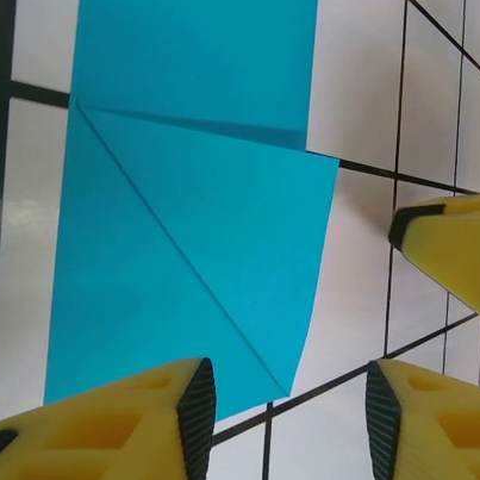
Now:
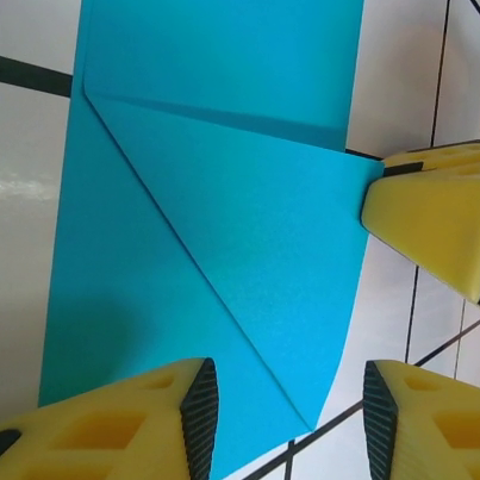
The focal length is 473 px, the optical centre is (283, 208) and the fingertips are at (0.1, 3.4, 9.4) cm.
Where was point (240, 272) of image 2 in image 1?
[221, 260]
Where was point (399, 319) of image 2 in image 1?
[376, 301]
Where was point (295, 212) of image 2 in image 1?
[267, 207]
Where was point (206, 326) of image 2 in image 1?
[193, 308]
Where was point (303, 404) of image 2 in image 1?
[277, 369]
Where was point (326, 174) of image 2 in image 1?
[292, 173]
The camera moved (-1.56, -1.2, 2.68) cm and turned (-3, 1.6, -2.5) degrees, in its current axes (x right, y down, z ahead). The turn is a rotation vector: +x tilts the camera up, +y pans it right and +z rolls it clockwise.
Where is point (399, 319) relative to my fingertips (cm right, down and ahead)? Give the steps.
Match in image 1: (376, 301)
Lens distortion: small
Without the rotation = (376, 301) rotated by (3, -1.6, 2.5) degrees = (358, 279)
Disparity in x = 358 − 399 = -41 px
Pixels from centre = 358 − 283 = 75 px
Depth = (focal length × move right − pixels from centre × move ahead) / disparity = (473 × (-1.56) − 75 × 2.68) / (-41) = (-737.88 − 201) / (-41) = -938.88 / (-41) = 22.9 cm
Right of the camera = (x − centre x) × depth / focal length = (399 − 283) × 22.9 / 473 = 5.6 cm
Down from the camera = (y − centre y) × depth / focal length = (319 − 208) × 22.9 / 473 = 5.4 cm
From the fingertips = (right, down, depth) − fingertips = (5.6, 5.4, 22.9) − (0.1, 3.4, 9.4) = (5.5, 2.0, 13.5) cm
Between the fingers? no
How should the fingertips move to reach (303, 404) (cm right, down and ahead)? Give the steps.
Match in image 1: (277, 369)
Lens distortion: small
Without the rotation = (277, 369) rotated by (3, -1.6, 2.5) degrees = (258, 341)
Disparity in y = 341 − 404 = -63 px
Pixels from centre = 341 − 208 = 133 px
Depth = (focal length × move down − pixels from centre × move ahead) / disparity = (473 × (-1.2) − 133 × 2.68) / (-63) = (-567.6 − 356.44) / (-63) = -924.04 / (-63) = 14.7 cm
Right of the camera = (x − centre x) × depth / focal length = (303 − 283) × 14.7 / 473 = 0.6 cm
Down from the camera = (y − centre y) × depth / focal length = (404 − 208) × 14.7 / 473 = 6.1 cm
From the fingertips = (right, down, depth) − fingertips = (0.6, 6.1, 14.7) − (0.1, 3.4, 9.4) = (0.5, 2.7, 5.3) cm
Between the fingers? no
